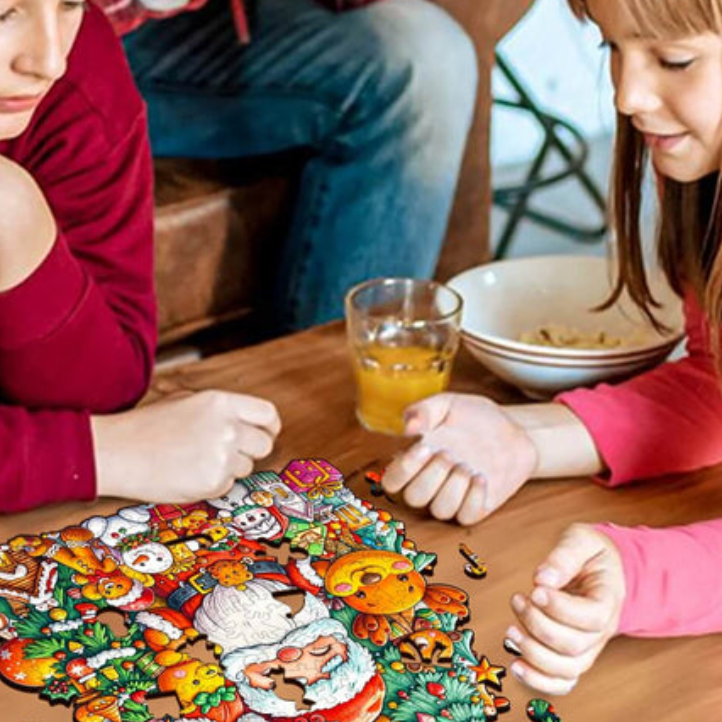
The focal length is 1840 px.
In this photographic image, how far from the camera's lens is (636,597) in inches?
49.2

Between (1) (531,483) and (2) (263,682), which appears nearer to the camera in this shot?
(2) (263,682)

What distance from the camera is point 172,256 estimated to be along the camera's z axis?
7.01ft

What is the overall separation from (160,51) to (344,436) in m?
0.81

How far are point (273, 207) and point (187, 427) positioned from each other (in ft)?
2.64

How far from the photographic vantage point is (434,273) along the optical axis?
2.45 meters

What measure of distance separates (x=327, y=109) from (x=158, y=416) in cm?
79

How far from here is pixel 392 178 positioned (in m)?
2.22

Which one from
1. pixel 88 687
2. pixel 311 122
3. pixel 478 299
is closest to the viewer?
pixel 88 687

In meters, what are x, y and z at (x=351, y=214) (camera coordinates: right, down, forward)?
(-0.01, -0.18, 2.21)

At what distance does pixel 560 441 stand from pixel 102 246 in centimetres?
47

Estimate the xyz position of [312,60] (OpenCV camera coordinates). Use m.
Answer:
(-0.06, -0.36, 2.19)

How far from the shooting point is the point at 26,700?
118 cm

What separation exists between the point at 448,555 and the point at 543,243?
188 centimetres

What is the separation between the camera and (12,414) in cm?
148

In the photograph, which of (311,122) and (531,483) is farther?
(311,122)

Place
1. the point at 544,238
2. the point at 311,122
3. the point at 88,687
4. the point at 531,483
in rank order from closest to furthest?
the point at 88,687 → the point at 531,483 → the point at 311,122 → the point at 544,238

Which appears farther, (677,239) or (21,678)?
(677,239)

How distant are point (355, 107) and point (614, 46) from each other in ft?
2.68

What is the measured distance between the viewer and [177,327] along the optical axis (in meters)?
2.21

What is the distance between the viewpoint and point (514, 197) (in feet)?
11.0

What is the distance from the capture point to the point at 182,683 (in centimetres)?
120

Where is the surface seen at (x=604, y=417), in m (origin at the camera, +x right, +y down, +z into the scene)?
(0.20, 0.05, 1.51)
